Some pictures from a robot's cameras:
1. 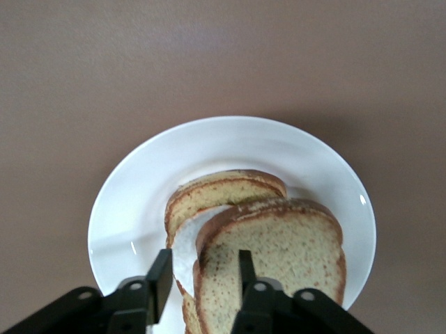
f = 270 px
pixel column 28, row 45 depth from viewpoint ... 19.4 cm.
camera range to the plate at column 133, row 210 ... 20.7 cm.
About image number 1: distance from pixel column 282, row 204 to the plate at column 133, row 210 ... 11.3 cm.
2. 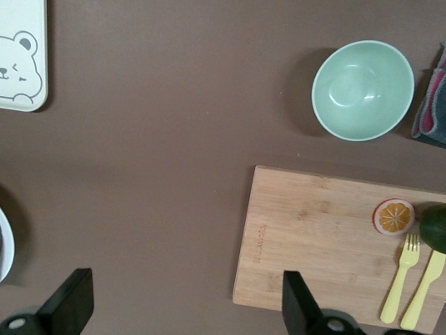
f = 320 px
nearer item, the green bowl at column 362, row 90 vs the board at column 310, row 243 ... The green bowl.
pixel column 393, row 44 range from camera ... 42.6 cm.
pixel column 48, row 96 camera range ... 46.8 cm.
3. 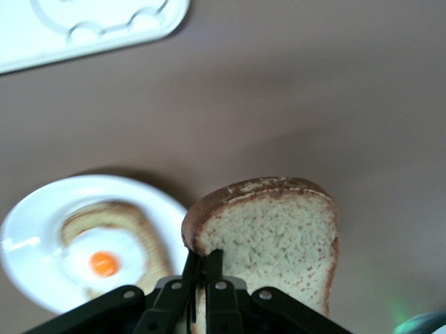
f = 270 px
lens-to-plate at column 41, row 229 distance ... 30.2 cm.
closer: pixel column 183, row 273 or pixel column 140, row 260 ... Pixel column 183, row 273.
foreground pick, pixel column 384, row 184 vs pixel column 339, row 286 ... Pixel column 384, row 184.
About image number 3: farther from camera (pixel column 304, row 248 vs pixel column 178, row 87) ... Pixel column 178, row 87.
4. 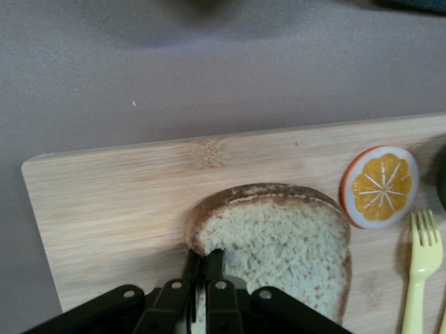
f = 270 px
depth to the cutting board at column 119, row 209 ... 15.2 cm.
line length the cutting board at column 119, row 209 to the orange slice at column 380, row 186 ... 16.5 cm.
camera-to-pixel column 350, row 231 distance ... 16.5 cm.
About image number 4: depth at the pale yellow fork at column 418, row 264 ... 19.3 cm.
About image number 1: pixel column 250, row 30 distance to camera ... 19.2 cm.
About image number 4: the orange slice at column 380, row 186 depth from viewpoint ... 17.7 cm.
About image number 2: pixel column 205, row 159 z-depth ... 48.3 cm.
